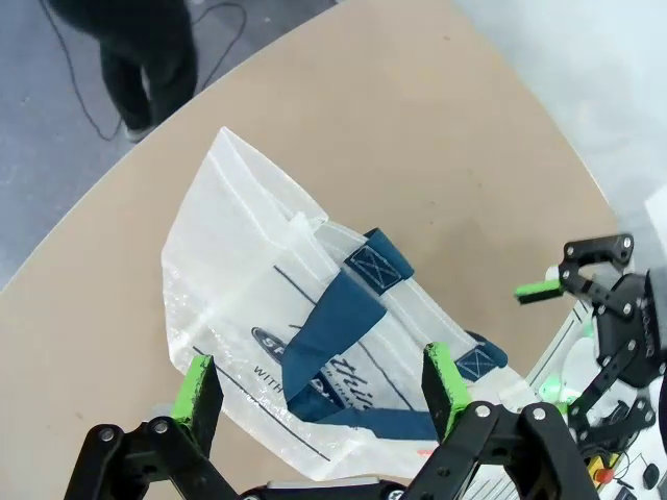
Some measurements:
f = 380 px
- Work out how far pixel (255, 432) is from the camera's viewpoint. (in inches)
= 16.4
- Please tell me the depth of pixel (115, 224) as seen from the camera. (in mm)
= 399
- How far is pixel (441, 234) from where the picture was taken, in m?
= 0.487
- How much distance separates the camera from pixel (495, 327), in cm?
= 49.6
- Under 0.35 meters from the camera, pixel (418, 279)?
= Nope
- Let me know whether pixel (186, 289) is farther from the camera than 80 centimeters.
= Nope
